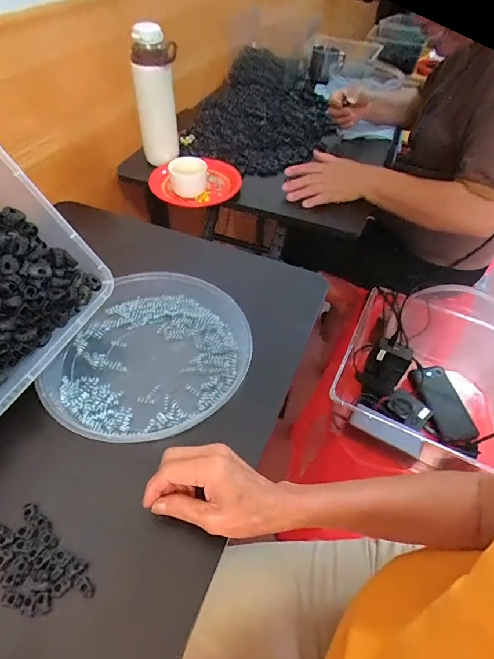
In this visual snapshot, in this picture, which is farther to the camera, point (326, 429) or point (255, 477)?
point (326, 429)

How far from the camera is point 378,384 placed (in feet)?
2.46

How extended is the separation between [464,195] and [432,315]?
0.23 m

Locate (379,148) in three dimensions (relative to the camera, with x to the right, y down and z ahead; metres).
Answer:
(0.327, -0.447, 0.943)

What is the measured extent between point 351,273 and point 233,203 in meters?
0.42

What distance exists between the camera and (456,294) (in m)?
0.71

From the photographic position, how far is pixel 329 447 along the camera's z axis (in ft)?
3.15

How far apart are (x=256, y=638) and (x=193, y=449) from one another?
0.26 m

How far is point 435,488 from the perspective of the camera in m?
0.36

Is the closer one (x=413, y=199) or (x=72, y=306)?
(x=72, y=306)

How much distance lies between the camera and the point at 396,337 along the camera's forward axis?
753 mm

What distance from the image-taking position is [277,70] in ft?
3.13

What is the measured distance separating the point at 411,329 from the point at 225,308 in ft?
1.56

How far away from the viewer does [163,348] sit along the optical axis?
18.70 inches

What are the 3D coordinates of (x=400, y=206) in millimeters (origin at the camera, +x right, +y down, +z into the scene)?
(282, -225, 700)

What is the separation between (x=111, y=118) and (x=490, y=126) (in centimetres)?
67.7

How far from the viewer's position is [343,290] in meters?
1.12

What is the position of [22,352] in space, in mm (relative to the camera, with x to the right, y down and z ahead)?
(-231, 24, 393)

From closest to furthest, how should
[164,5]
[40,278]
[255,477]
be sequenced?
[255,477] → [40,278] → [164,5]

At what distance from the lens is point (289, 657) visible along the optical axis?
0.42 meters

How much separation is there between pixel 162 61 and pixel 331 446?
2.894 ft

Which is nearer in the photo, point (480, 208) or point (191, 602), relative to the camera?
point (191, 602)

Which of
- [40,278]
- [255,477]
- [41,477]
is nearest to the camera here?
[255,477]
